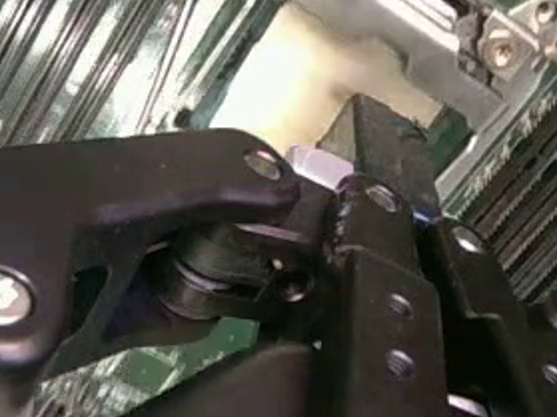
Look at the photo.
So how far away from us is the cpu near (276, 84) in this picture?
Approx. 17.6 centimeters
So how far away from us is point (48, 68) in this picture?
Approx. 18.2 centimeters
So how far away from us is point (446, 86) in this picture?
Approx. 17.0 centimeters
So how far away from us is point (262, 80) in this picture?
Approx. 17.5 centimeters
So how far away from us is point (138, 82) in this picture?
Approx. 18.4 centimeters
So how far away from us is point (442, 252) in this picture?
Approx. 12.2 centimeters
